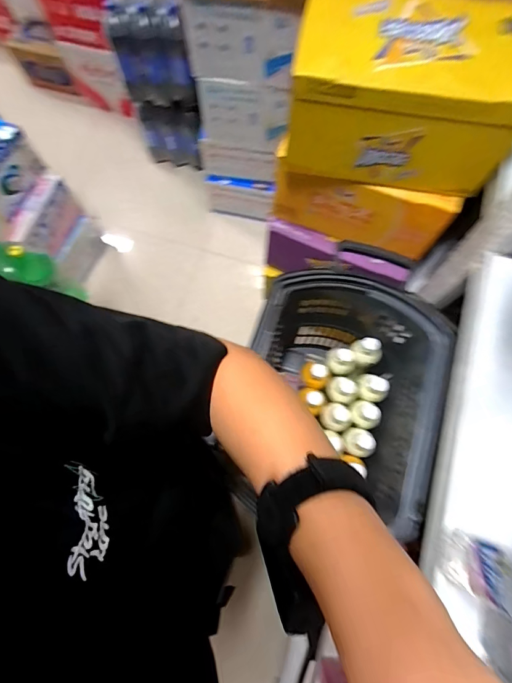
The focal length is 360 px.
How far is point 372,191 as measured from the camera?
78.5 centimetres

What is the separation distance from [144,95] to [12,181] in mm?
616

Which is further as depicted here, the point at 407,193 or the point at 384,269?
the point at 384,269

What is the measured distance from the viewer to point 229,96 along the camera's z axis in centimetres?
115.9

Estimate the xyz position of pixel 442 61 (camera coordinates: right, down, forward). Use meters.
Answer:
(0.298, -0.448, 0.582)

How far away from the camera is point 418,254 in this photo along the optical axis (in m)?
0.883

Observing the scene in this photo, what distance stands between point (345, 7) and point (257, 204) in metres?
0.970

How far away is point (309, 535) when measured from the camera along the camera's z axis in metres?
0.188

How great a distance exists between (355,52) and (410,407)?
25.35 inches

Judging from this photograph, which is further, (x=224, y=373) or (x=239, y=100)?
(x=239, y=100)

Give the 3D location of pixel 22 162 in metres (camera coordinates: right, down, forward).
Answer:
(-0.779, -0.595, 1.174)

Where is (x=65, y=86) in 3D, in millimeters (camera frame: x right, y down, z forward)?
(-926, -1235, 1720)

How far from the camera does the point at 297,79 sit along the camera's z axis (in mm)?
583

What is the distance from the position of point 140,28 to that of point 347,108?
1.001m

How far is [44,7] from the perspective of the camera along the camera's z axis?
146.1cm

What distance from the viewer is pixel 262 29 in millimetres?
947

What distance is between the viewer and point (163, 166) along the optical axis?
1757 millimetres

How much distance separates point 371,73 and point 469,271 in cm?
38.0

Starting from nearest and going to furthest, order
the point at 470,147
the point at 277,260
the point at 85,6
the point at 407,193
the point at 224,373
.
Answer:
1. the point at 224,373
2. the point at 470,147
3. the point at 407,193
4. the point at 277,260
5. the point at 85,6

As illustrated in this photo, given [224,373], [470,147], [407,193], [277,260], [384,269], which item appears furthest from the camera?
[277,260]

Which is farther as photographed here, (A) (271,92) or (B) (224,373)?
(A) (271,92)

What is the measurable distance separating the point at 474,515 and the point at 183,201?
1766 mm

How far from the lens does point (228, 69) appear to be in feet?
3.525
